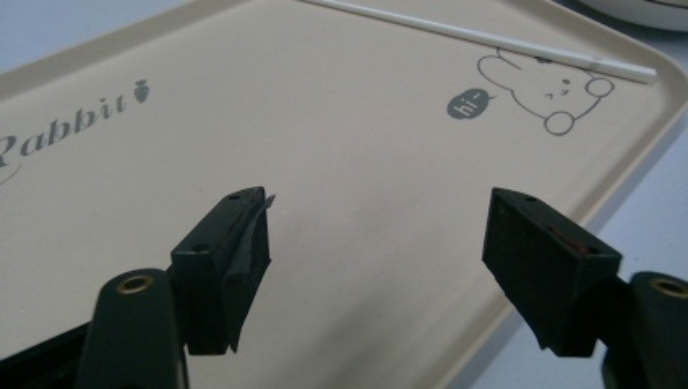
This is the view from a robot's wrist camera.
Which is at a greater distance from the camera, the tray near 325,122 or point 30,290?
The tray near 325,122 is the farther one.

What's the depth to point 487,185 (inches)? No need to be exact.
Maybe 7 in.

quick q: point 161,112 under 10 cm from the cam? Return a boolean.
False

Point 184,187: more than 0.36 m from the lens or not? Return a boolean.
False

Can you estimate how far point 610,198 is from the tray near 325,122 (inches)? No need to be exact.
The distance is about 6 in.

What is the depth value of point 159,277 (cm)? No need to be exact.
Roughly 7 cm from the viewpoint.

